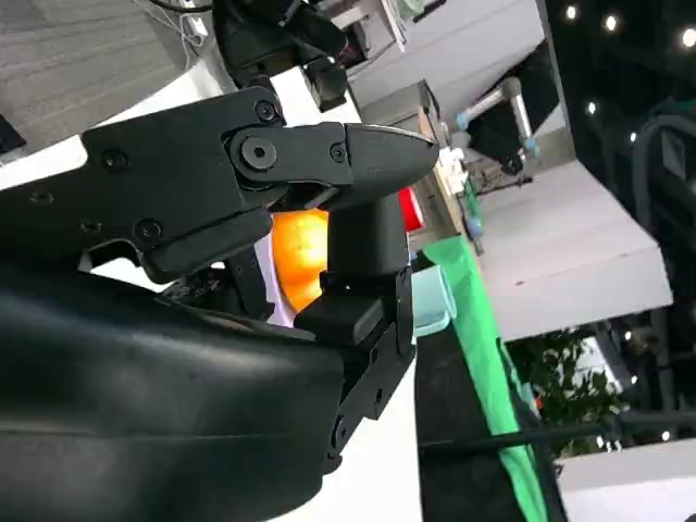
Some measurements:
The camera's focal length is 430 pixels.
the spot at column 644, row 373 z distance from camera:
442 centimetres
the spot at column 521, row 285 depth from viewpoint:
243 centimetres
depth offset the spot at column 598, row 327 relative to the spot at column 628, row 99:
73 centimetres
distance from camera to the spot at column 531, row 278:
240 centimetres
the spot at column 214, row 84 vs the spot at column 54, row 102 nearer camera:
The spot at column 214, row 84
Euclidean distance the spot at column 598, row 327 to the spot at column 521, row 285:
220 centimetres
